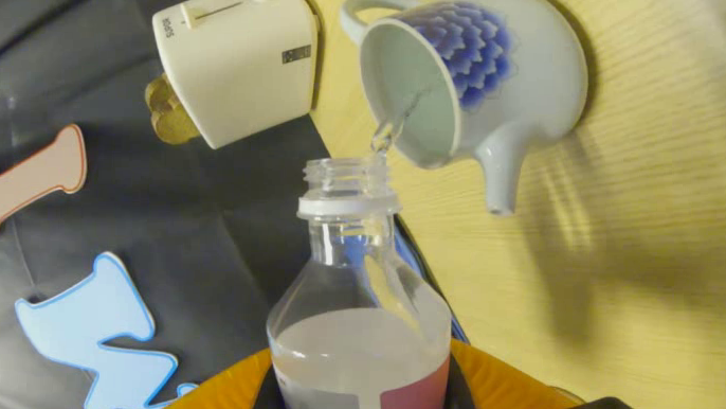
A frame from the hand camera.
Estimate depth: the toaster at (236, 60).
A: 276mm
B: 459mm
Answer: A
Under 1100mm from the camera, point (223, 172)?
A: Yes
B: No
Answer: A
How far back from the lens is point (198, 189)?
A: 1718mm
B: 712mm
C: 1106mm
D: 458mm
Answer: D
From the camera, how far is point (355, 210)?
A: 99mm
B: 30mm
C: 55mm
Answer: A
